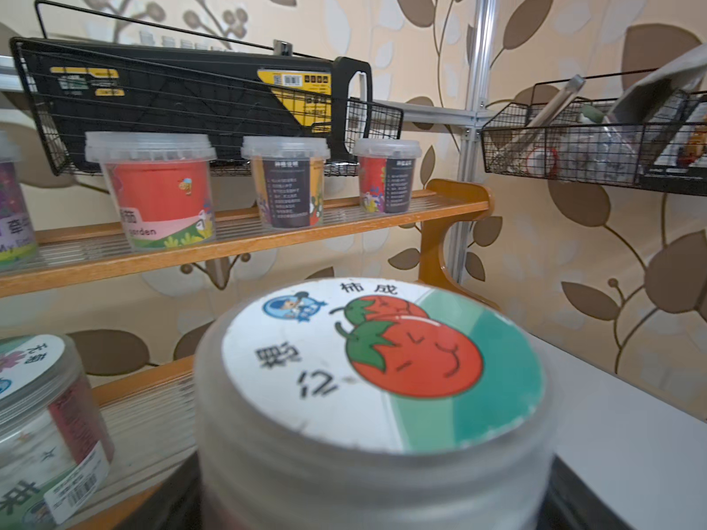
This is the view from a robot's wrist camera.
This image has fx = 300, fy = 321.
**Camera-to-spot at (220, 266) range? (in millimetres) Just the number.**
510

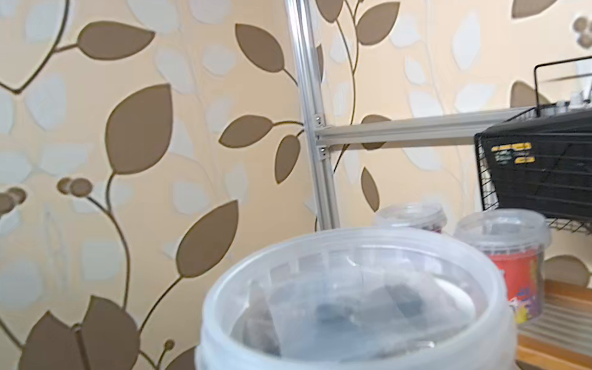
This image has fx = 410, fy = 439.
**Camera-to-spot at (22, 197) range? (in millimetres) Just the number.**
616

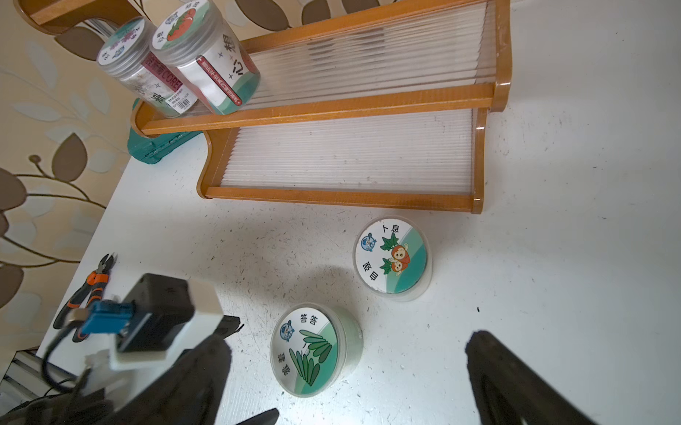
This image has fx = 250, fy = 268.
**Camera-to-spot at (621, 122) range? (in millimetres) Just the number.**
307

